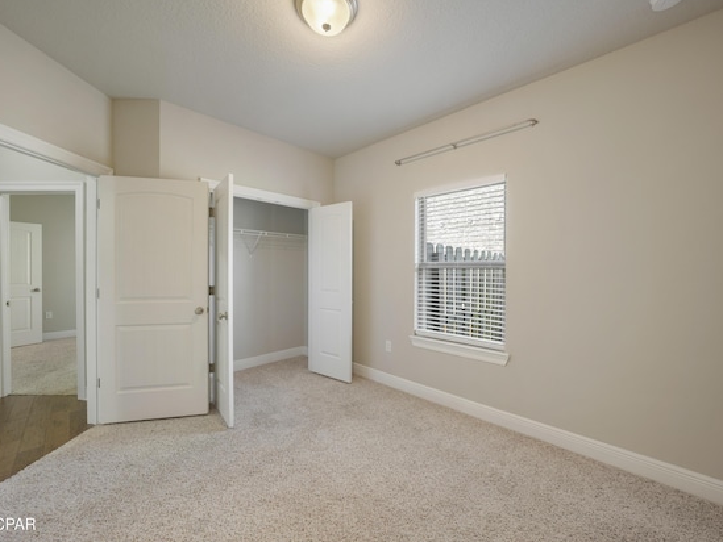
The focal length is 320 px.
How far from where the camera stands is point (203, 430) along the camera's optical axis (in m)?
2.58

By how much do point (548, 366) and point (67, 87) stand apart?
4.13 metres

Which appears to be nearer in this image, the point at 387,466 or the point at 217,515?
the point at 217,515

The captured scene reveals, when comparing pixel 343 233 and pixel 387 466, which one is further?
pixel 343 233

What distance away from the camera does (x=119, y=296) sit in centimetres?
266

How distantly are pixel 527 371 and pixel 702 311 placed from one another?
1.11 meters

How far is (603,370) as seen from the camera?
2.19 meters

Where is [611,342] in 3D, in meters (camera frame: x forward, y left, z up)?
(2.16, -1.67, -0.48)

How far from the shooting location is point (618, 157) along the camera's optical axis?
212 centimetres

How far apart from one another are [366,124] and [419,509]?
3.15m

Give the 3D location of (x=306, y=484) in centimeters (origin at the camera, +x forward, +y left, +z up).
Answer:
(194, 33, -127)

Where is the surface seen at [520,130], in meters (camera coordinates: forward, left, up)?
(2.56, -1.27, 1.11)

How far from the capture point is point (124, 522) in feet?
5.36

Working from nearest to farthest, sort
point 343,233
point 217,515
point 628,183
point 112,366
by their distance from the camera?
point 217,515
point 628,183
point 112,366
point 343,233

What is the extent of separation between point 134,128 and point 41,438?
2.58 m

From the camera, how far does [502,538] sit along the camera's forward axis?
1.55 m

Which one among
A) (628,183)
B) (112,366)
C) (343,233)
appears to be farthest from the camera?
(343,233)

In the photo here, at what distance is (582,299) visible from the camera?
228cm

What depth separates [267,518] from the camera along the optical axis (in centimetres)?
167

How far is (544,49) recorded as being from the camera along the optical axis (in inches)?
83.4

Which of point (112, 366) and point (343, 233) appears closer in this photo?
point (112, 366)

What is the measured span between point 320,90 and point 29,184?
2.98 metres

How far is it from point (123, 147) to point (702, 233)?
13.9ft
